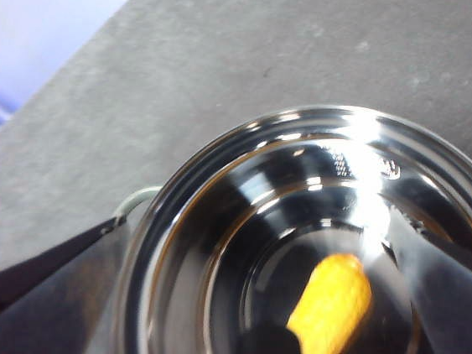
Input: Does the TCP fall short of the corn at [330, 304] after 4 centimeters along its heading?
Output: Yes
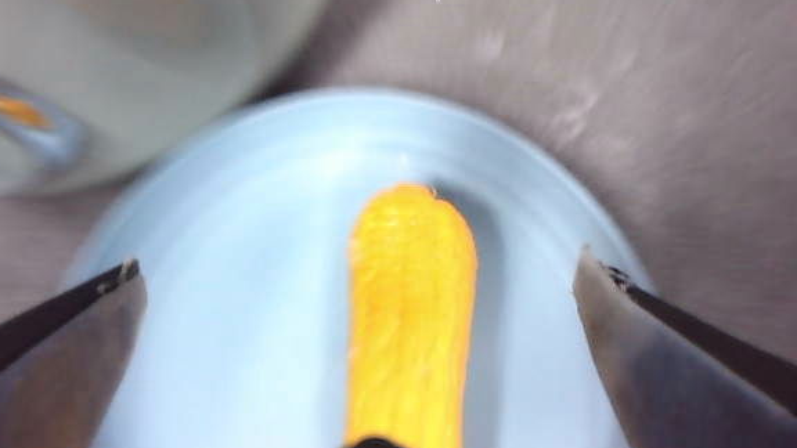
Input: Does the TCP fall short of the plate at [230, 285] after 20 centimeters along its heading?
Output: No
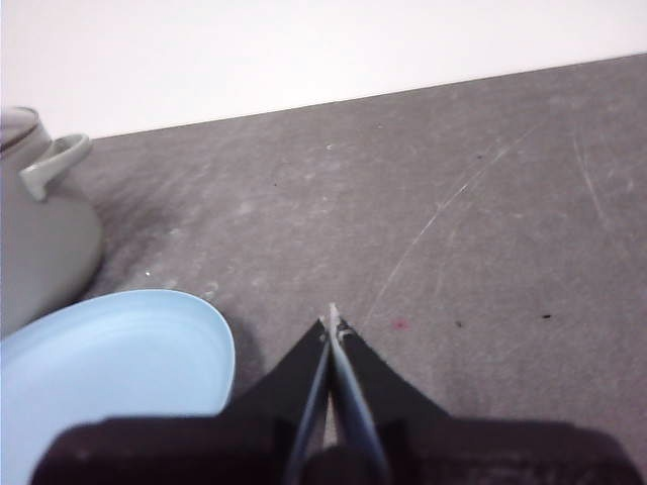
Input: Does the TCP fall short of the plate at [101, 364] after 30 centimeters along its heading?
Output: No
